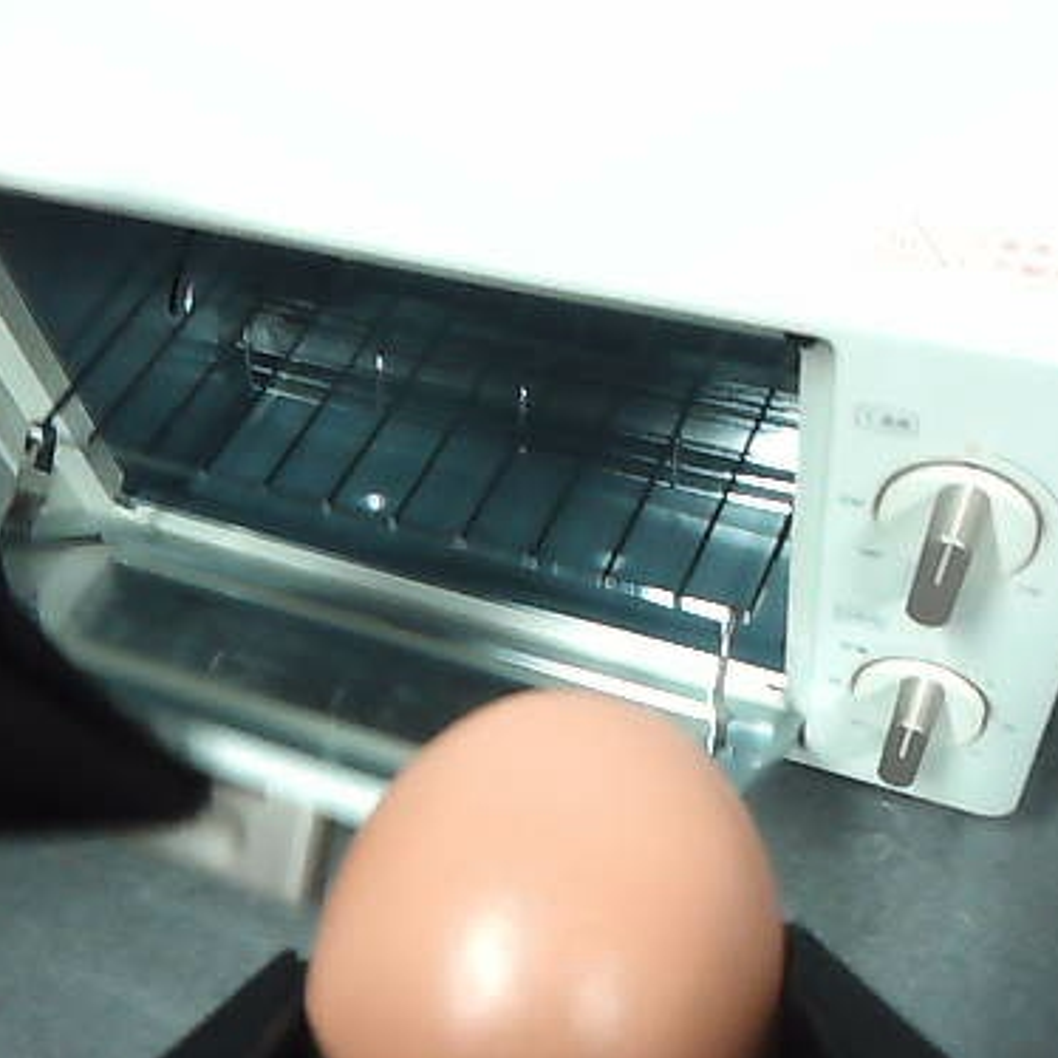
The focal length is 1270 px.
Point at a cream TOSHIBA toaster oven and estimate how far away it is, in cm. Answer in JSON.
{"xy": [917, 219], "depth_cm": 27.4}
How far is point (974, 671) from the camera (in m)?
0.332
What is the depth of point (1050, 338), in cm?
25.0
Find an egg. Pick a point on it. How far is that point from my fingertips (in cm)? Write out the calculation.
Where the fingertips would meet: pixel (544, 981), depth ≈ 12.3 cm
Egg: pixel (547, 960), depth ≈ 9.8 cm
Ahead = object depth - fingertip depth = 9.8 - 12.3 = -2.5 cm
Right of the fingertips ≈ 0.0 cm
Down from the fingertips ≈ -0.8 cm
Total distance = √(ahead² + right² + down²) = √((-2.5)² + 0.0² + (-0.8)²) = 2.6 cm
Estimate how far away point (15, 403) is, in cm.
43.9
